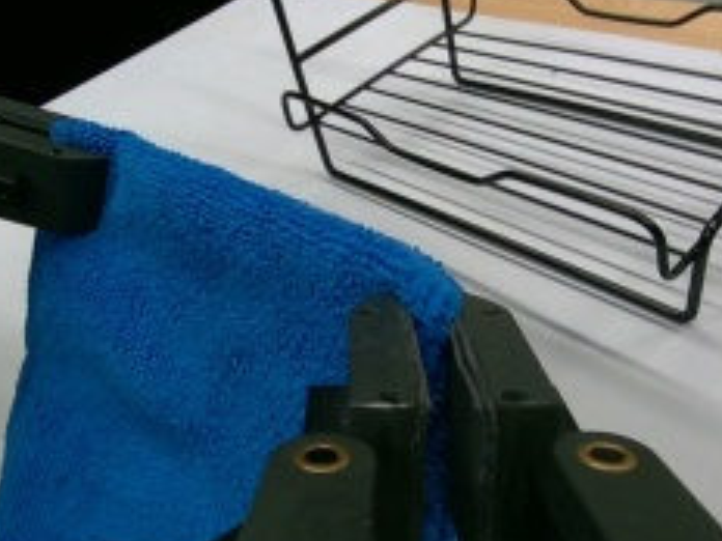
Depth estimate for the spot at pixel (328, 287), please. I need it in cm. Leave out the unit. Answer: 10.7
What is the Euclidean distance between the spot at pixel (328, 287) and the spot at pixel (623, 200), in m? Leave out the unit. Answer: 0.223
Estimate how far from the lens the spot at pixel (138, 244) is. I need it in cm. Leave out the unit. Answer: 17.0
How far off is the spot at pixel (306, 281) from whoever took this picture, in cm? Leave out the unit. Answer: 11.2
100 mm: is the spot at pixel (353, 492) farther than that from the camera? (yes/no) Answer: no
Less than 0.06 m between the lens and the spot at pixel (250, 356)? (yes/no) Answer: no
